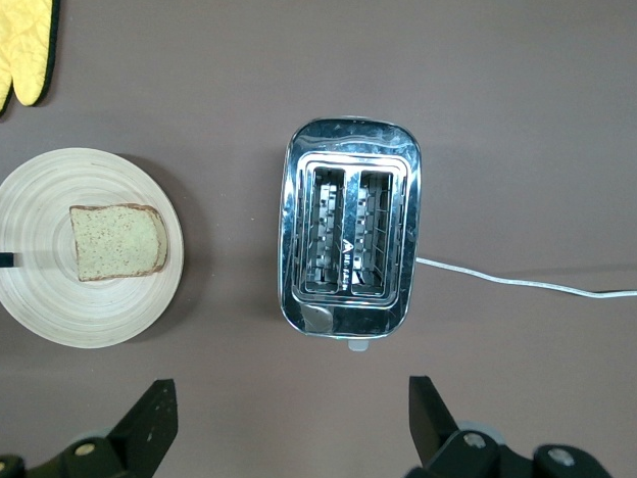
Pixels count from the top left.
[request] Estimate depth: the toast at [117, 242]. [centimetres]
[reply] 59.5 cm.
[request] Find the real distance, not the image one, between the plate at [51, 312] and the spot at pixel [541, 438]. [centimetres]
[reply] 81.8 cm.
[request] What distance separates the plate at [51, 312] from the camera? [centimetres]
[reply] 61.2 cm.
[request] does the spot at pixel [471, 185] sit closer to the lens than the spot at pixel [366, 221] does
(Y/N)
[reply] N.
